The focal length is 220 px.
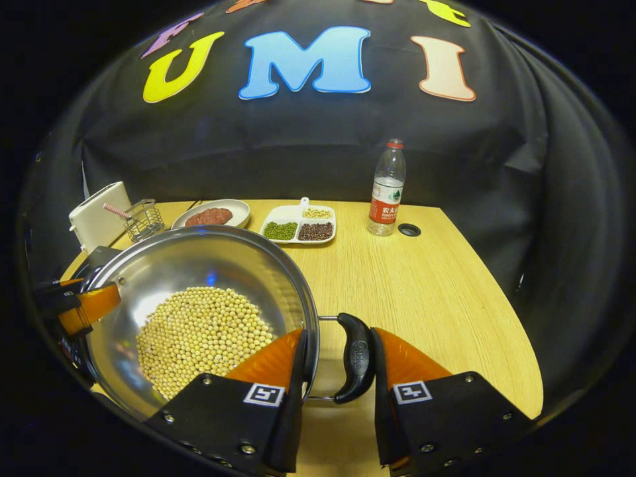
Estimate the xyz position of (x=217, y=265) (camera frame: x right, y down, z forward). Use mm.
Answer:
(-124, 36, 240)

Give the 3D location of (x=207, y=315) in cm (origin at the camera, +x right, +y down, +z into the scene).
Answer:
(-13.0, 9.9, 20.7)

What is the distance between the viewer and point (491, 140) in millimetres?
386

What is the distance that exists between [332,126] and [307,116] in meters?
0.072

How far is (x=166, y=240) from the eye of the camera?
0.747 ft

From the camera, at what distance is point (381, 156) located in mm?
375

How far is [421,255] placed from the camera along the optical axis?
1.270 ft

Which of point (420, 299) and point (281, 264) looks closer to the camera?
point (281, 264)

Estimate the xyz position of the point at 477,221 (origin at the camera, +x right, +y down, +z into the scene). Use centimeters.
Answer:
(50.2, -6.5, 53.5)

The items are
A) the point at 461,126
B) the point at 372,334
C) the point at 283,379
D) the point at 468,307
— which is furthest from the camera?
the point at 461,126

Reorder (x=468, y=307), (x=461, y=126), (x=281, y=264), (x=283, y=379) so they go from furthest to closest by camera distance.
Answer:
(x=461, y=126) → (x=468, y=307) → (x=281, y=264) → (x=283, y=379)

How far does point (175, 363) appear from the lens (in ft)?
0.490

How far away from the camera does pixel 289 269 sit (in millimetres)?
184

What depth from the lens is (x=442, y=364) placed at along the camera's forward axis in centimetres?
19.1

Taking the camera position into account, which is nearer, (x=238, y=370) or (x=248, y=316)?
(x=238, y=370)

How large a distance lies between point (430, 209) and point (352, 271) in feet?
1.248

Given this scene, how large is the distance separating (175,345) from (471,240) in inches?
31.05

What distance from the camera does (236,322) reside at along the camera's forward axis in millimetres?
204

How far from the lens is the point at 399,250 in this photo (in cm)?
40.4

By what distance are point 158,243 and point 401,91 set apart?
2.022 feet

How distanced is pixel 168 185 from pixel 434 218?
34.74 inches

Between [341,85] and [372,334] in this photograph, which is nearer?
[372,334]

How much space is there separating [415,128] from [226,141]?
51.8 cm
